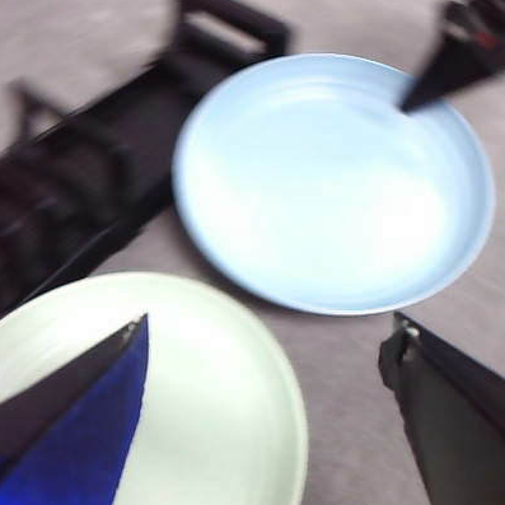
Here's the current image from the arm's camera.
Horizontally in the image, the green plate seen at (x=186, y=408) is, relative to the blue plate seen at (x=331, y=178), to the left.
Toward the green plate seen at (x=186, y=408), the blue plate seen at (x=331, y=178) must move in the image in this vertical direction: down.
